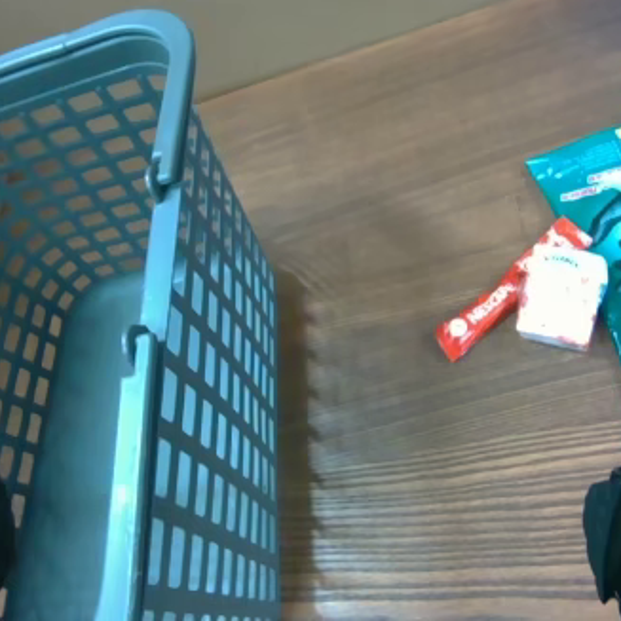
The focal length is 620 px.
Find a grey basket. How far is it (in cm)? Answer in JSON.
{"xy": [18, 327], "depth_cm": 59.9}
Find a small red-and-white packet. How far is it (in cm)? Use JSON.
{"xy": [566, 272], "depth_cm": 48.1}
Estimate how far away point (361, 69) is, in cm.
73.3
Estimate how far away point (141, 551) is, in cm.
24.2
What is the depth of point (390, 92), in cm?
69.8
